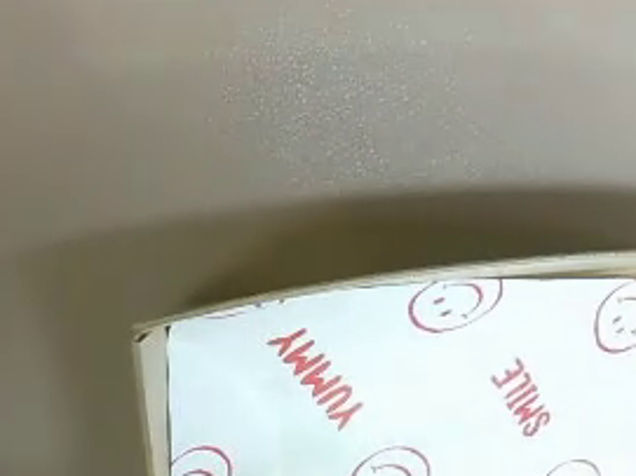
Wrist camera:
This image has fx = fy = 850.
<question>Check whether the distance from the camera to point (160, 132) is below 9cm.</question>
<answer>no</answer>
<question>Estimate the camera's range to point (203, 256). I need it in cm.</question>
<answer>~14.5cm</answer>
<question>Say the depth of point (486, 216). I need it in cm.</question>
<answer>~15.8cm</answer>
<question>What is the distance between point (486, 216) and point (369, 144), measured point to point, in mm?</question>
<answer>~27mm</answer>
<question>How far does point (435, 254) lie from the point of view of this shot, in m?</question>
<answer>~0.157m</answer>
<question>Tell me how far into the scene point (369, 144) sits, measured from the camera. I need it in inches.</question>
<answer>~5.8in</answer>
